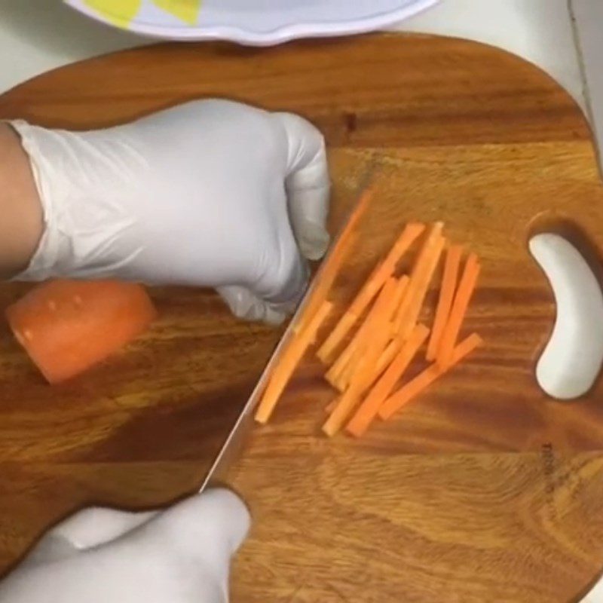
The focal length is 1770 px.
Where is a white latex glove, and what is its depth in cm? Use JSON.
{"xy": [185, 202], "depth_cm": 87.6}
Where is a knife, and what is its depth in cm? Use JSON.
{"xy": [258, 390], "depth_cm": 92.7}
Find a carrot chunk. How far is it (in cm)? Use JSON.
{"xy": [78, 322], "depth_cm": 95.0}
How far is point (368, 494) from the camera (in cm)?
91.2
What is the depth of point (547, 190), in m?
0.958
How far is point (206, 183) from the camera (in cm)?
88.7
